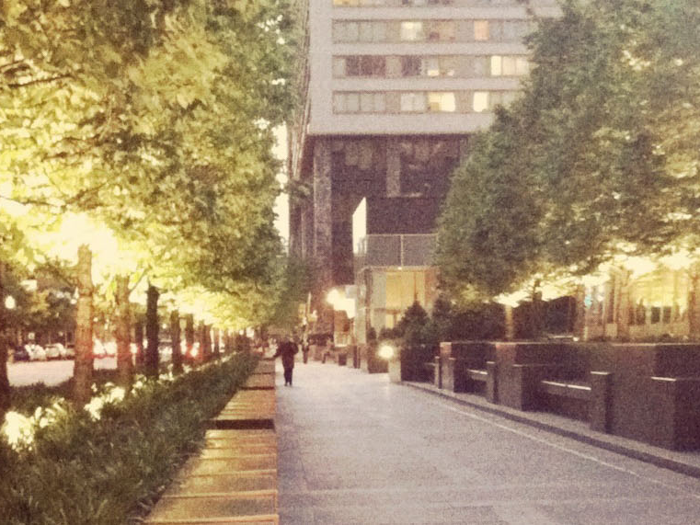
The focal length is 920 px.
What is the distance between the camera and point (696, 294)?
25153mm

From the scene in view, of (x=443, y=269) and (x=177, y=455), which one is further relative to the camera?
(x=443, y=269)

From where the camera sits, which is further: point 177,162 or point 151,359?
point 151,359

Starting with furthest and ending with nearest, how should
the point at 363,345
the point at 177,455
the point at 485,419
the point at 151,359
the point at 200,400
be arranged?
1. the point at 363,345
2. the point at 151,359
3. the point at 485,419
4. the point at 200,400
5. the point at 177,455

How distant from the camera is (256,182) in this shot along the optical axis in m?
19.8

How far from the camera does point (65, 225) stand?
36.2ft

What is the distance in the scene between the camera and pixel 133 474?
318 inches

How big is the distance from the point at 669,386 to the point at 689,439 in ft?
2.50

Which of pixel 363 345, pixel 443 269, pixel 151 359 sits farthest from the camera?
pixel 363 345

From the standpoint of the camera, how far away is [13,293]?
6328cm

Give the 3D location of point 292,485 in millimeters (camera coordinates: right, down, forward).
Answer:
(-729, 2833, 11696)

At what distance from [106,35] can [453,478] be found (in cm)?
808

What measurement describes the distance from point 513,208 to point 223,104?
22303 millimetres

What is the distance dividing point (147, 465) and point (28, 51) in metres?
4.31

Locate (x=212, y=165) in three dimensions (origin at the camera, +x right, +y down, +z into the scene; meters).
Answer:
(-2.46, -1.75, 16.38)

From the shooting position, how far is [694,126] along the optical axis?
20.0 metres

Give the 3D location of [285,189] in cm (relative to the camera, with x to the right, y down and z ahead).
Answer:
(-169, -190, 2399)

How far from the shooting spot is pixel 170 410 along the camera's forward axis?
13865mm

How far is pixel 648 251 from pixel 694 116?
13.3 ft

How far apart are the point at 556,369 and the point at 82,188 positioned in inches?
539

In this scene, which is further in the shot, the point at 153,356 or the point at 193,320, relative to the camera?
the point at 193,320

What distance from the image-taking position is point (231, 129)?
1671cm

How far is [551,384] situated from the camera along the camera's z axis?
19.7 meters
